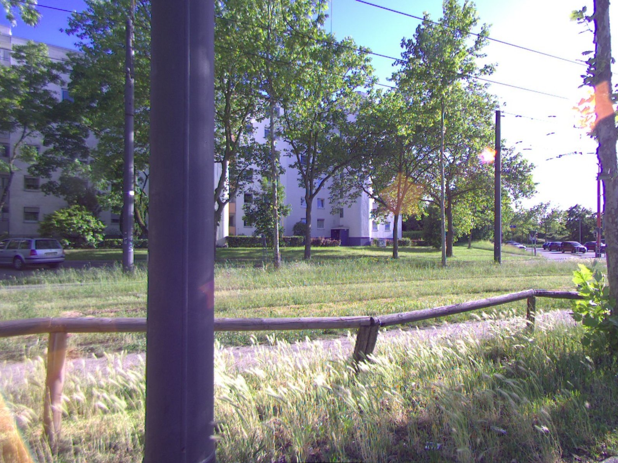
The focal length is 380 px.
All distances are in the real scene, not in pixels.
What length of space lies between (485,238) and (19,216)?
6133 centimetres

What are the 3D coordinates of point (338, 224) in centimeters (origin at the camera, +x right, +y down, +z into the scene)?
(416, -90, 5173)

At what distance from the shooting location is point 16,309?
679 cm

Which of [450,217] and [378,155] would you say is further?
[450,217]

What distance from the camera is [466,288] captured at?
1019 cm

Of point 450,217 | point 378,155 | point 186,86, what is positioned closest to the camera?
point 186,86

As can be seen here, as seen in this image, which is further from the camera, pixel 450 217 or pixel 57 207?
pixel 450 217

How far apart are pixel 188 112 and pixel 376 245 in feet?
140

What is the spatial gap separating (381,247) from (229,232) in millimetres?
17454

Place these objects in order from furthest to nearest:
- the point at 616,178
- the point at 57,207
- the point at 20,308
the point at 57,207 > the point at 20,308 > the point at 616,178

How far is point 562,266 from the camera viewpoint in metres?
17.3

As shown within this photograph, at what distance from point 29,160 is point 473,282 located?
33545 millimetres

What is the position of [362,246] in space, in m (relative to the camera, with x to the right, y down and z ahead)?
(5.97, 1.64, 41.86)

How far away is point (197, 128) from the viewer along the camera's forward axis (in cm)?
196

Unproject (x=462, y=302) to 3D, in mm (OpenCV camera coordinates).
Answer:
(3162, 1409, 7615)

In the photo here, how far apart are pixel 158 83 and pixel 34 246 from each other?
2013 centimetres

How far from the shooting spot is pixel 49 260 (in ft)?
61.4

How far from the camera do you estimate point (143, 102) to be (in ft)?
6.23

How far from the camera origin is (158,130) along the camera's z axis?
184cm

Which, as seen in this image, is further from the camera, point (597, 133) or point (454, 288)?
point (454, 288)

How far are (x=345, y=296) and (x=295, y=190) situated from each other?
42.9m

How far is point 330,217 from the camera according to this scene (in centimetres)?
5394

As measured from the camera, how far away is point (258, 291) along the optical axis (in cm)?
868
